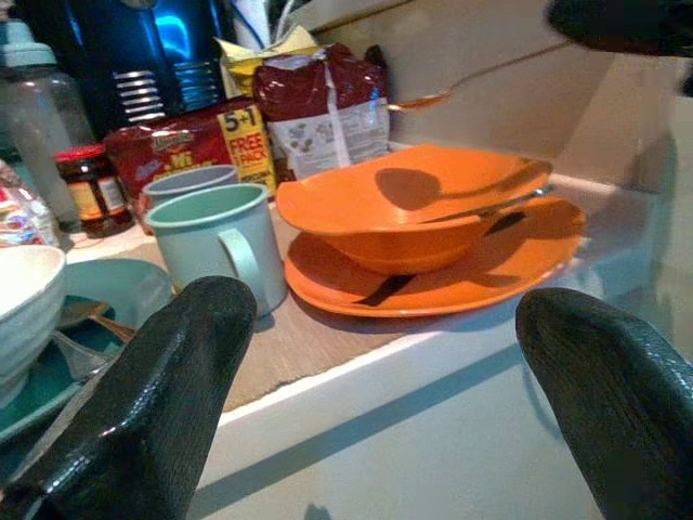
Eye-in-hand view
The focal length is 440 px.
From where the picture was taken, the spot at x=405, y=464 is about 31.5 cm away.
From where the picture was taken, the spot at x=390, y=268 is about 29.5 cm away.
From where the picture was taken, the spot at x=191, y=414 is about 7.1 cm away.
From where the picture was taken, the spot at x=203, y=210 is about 32.4 cm away.
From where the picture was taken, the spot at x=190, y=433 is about 7.1 cm away.
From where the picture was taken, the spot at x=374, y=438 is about 29.0 cm away.
